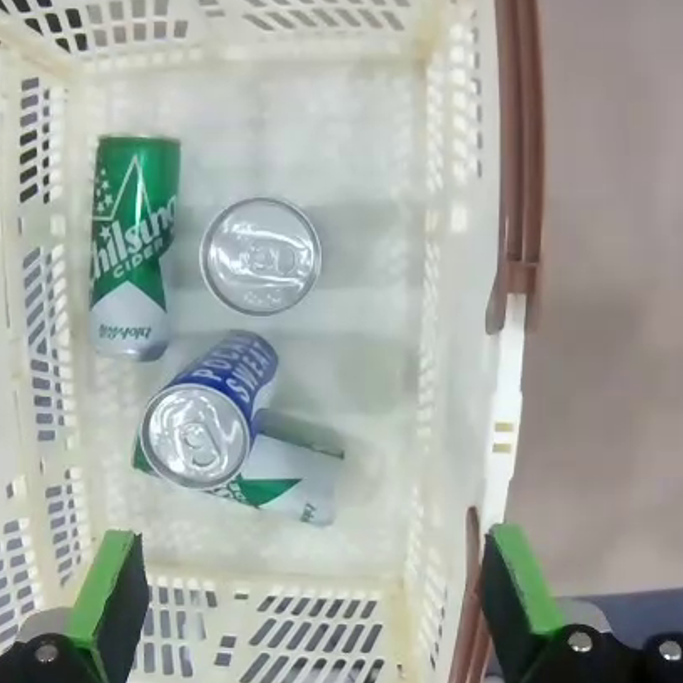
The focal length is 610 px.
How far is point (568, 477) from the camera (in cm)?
39.5
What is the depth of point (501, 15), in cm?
15.6
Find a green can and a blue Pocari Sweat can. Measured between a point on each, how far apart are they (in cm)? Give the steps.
Green can: pixel (138, 168), depth: about 32.8 cm
Blue Pocari Sweat can: pixel (201, 421), depth: about 26.5 cm
Offset in the image plane: about 14.7 cm
Depth offset = 32.8 - 26.5 = 6.3 cm
Total distance = sqrt(offset in the image plane^2 + depth offset^2) = sqrt(14.7^2 + 6.3^2) = 16.0 cm
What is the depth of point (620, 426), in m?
0.382
